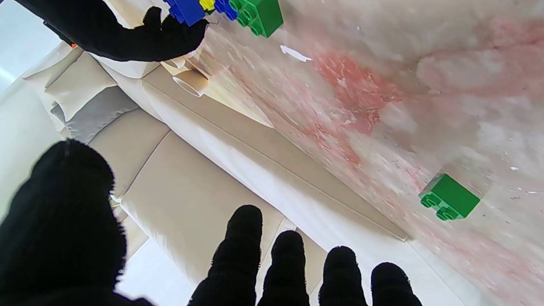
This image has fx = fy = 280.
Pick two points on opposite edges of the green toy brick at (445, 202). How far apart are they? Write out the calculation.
True size ~ 3.3 cm
Opposite edges: (436, 214), (460, 184)
Size in pixels = sqrt((460 - 436)**2 + (214 - 184)**2) = 38 px
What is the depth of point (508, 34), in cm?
10.3
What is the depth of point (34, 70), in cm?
86.9
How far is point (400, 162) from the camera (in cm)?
26.8
